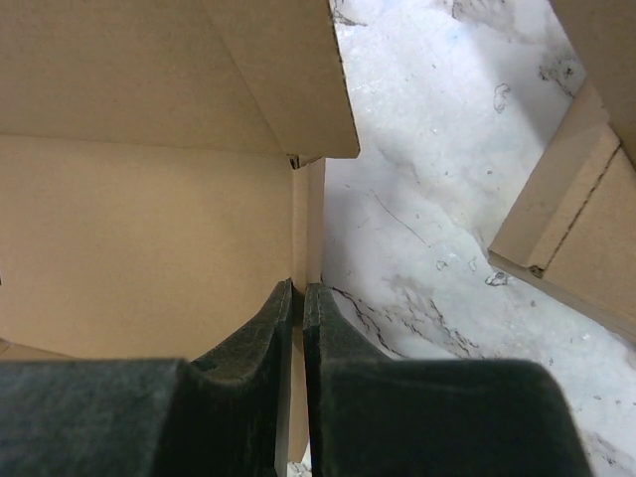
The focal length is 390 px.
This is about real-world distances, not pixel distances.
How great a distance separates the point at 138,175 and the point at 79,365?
0.165 metres

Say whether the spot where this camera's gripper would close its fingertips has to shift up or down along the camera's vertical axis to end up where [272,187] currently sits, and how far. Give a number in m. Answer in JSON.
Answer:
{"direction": "up", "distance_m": 0.040}

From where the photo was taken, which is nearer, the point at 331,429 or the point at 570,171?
the point at 331,429

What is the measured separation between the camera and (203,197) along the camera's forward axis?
175 millimetres

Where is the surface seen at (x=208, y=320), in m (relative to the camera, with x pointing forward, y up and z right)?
(0.194, -0.040, -0.056)

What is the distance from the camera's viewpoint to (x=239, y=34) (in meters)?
0.081

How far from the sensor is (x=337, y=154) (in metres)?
0.120

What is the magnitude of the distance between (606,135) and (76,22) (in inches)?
5.66

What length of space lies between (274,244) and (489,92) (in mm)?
114

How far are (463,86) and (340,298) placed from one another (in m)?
0.111

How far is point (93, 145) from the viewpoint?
7.13 inches

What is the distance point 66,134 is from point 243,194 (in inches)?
3.53

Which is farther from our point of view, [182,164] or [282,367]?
[182,164]

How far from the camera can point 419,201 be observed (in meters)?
0.179

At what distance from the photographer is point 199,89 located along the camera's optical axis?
11.4 centimetres

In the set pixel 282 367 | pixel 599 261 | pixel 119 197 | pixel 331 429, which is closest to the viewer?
pixel 331 429

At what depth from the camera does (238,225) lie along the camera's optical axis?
17.4cm

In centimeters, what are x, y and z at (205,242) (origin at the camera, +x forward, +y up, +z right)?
(18.2, -0.1, -5.3)

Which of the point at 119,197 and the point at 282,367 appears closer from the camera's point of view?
the point at 282,367

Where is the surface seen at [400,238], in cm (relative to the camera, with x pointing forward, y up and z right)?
(18.2, 0.1, 3.8)

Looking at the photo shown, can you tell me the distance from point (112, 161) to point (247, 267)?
8.1cm

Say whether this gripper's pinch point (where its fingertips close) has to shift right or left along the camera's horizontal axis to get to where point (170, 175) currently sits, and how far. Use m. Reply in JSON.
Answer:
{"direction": "left", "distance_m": 0.060}

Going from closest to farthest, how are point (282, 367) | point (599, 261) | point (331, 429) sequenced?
point (331, 429)
point (282, 367)
point (599, 261)

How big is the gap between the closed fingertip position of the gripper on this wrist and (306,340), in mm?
59

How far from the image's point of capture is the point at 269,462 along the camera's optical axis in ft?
0.237

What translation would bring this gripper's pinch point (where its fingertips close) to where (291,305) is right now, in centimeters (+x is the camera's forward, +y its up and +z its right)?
(-2.9, -0.2, -0.2)

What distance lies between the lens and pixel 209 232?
0.179 meters
